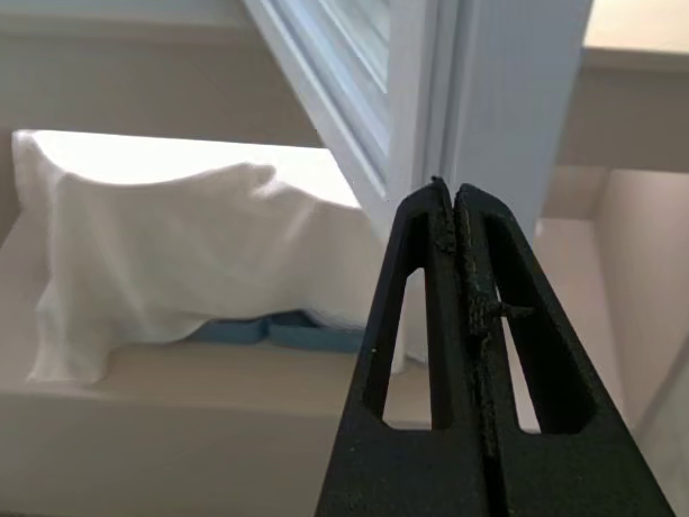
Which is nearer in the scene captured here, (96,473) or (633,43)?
(633,43)

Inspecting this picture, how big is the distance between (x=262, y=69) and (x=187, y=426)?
52.6 cm

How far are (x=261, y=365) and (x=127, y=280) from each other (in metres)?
0.184

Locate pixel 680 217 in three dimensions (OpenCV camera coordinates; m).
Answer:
(0.332, -0.040, 0.703)

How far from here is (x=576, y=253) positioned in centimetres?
99.8

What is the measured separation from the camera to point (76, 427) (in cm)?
91.5

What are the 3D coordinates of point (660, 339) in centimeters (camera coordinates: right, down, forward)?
(33.0, 8.5, 74.5)

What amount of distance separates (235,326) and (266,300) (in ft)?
0.259

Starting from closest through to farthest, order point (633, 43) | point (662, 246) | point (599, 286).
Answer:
1. point (633, 43)
2. point (662, 246)
3. point (599, 286)

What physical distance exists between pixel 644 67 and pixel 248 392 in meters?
0.577

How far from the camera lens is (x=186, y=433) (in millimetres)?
899

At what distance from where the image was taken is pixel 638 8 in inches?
18.99

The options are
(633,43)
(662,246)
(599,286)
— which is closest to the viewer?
(633,43)

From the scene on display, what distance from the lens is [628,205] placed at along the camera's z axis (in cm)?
87.3

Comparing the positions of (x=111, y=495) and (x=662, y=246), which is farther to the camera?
(x=111, y=495)

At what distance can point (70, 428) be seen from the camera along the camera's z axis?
3.022ft

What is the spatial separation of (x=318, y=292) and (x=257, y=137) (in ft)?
0.988

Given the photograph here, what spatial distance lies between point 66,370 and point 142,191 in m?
0.265

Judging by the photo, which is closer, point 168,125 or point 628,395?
point 168,125

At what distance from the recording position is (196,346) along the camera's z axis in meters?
0.896

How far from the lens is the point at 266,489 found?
3.271 feet

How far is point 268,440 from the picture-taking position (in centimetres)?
89.6

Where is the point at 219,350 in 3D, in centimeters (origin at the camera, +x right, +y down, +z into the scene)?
(-14.7, 10.9, 89.3)
